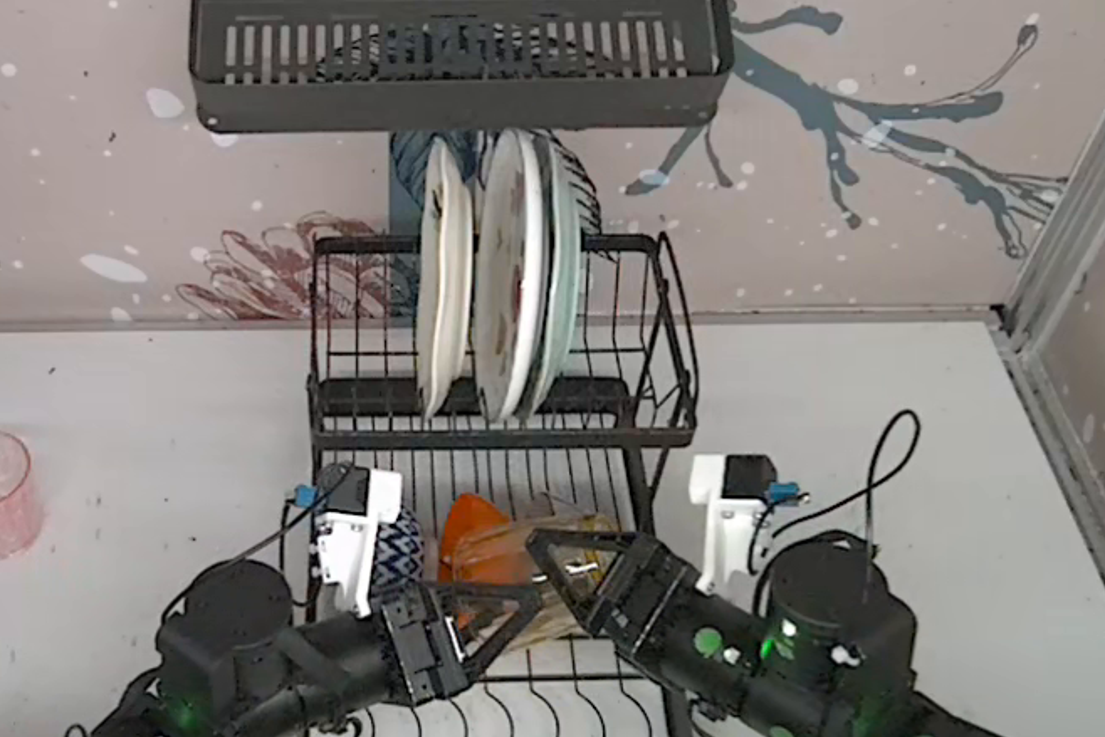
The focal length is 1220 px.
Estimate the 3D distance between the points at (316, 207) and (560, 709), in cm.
53.6
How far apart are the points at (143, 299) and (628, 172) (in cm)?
50.2
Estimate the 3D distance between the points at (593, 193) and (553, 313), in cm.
45.4
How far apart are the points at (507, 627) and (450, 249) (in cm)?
23.6
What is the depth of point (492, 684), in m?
0.95
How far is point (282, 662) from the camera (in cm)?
64.0
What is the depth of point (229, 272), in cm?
123.8
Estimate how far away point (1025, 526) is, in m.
1.09
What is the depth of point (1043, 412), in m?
1.22
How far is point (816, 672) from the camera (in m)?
0.62
